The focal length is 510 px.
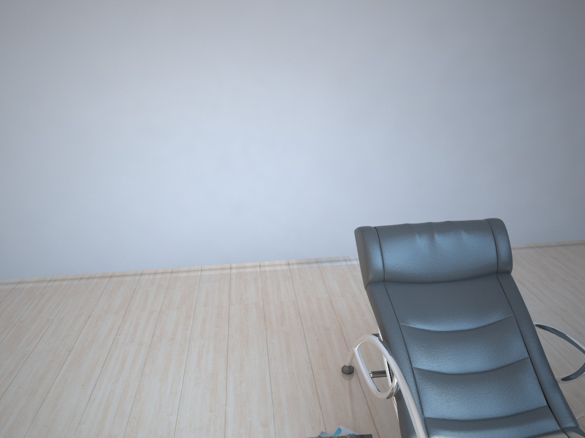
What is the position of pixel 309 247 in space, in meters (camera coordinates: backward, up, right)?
(-4.35, -0.25, 0.14)

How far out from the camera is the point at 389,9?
12.4 feet

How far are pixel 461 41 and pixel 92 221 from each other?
10.6ft

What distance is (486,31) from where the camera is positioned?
12.8ft

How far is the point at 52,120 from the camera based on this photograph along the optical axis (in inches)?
150

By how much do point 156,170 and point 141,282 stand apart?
0.92 metres

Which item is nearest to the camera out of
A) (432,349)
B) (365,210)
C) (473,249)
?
(432,349)

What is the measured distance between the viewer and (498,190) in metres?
4.35

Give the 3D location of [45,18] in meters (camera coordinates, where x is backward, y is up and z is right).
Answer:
(-3.57, 1.41, -1.74)

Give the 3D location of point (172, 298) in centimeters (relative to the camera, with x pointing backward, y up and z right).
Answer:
(-386, -61, -91)

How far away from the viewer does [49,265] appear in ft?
13.7

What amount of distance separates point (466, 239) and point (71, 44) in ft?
9.92

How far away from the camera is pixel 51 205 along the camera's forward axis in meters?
4.01

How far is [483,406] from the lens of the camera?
6.80 feet

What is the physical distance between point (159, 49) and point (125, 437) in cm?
262

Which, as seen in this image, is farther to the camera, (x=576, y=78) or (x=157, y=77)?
(x=576, y=78)

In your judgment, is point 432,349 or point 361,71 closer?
point 432,349

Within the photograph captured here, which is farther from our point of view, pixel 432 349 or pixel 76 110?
pixel 76 110

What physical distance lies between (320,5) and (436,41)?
933 millimetres

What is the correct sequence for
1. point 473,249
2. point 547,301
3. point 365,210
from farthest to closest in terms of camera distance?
1. point 365,210
2. point 547,301
3. point 473,249

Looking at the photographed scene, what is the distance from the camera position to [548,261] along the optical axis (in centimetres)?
428

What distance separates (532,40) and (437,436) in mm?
3271

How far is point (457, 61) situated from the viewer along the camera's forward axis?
3.95 meters
